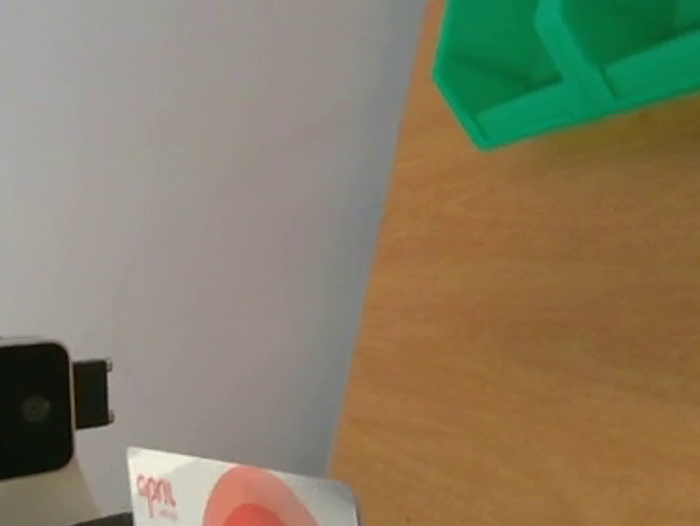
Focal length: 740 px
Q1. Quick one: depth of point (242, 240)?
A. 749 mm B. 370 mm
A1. A

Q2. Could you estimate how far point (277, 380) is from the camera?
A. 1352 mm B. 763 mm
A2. B

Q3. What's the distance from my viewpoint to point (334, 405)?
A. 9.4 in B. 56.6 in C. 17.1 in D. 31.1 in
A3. D

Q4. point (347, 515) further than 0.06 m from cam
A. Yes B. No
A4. A

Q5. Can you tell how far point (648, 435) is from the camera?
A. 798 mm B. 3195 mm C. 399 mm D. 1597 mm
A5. C

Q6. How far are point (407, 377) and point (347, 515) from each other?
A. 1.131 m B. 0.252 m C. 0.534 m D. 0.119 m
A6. C

